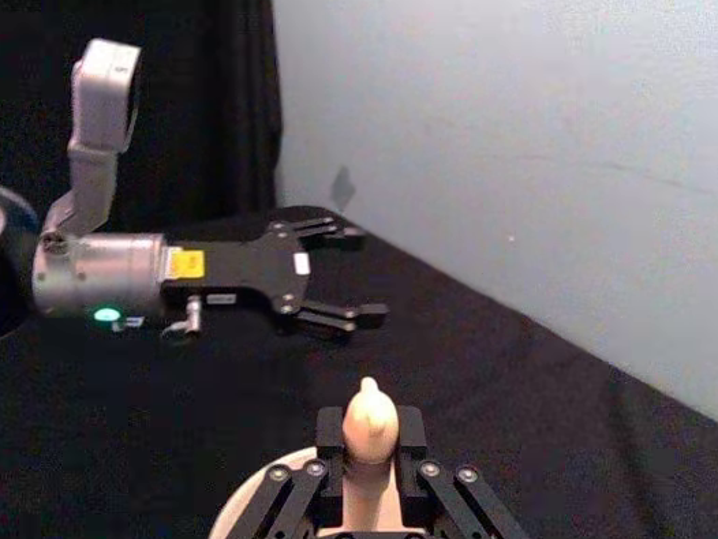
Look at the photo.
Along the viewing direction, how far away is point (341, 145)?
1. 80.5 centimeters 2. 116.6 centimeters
1. 80.5 centimeters
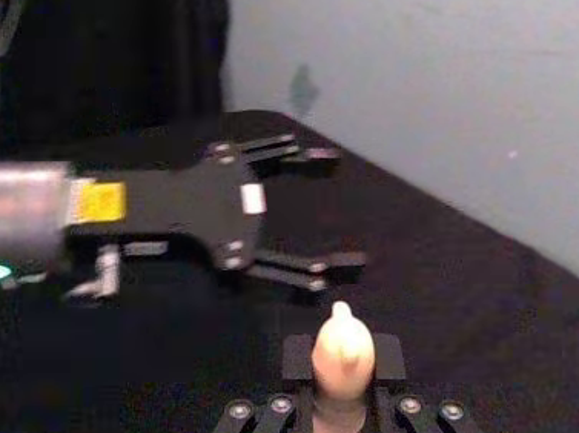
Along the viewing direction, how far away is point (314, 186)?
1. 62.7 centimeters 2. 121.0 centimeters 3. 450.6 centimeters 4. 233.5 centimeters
1. 62.7 centimeters
